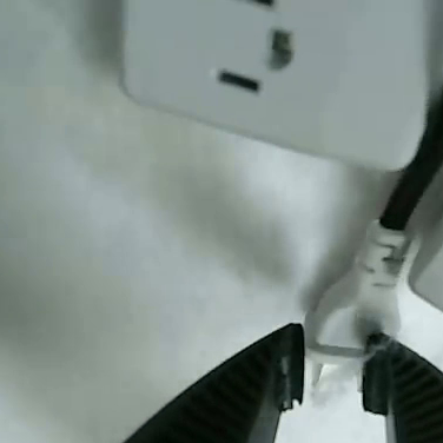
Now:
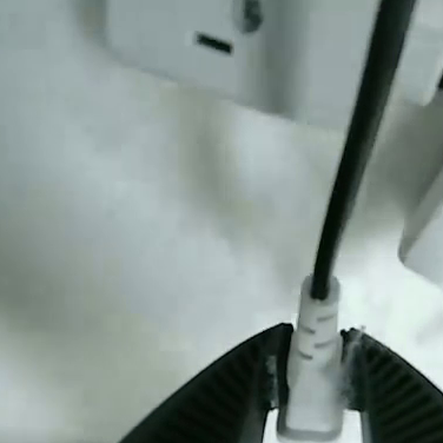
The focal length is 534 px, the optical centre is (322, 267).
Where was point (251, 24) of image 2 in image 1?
[280, 60]
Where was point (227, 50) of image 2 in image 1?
[254, 87]
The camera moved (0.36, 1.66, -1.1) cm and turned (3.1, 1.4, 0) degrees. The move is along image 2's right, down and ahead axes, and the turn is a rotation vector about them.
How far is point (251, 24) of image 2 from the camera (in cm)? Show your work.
Match in image 1: (280, 60)
Lens distortion: small
With the camera's turn undone = (280, 60) rotated by (-3.1, -1.4, 0) degrees = (268, 92)
Shift in y = 92 − 24 = 68 px
Pixels from centre = 92 − 267 = -175 px
Depth = (focal length × move down − pixels from centre × move ahead) ÷ shift = (534 × 1.66 − (-175) × (-1.1)) ÷ 68 = (886.44 − 192.5) ÷ 68 = 693.94 ÷ 68 = 10.2 cm
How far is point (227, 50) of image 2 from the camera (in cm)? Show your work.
Match in image 1: (254, 87)
Lens distortion: small
With the camera's turn undone = (254, 87) rotated by (-3.1, -1.4, 0) degrees = (242, 118)
Shift in y = 118 − 50 = 68 px
Pixels from centre = 118 − 267 = -149 px
Depth = (focal length × move down − pixels from centre × move ahead) ÷ shift = (534 × 1.66 − (-149) × (-1.1)) ÷ 68 = (886.44 − 163.9) ÷ 68 = 722.54 ÷ 68 = 10.6 cm
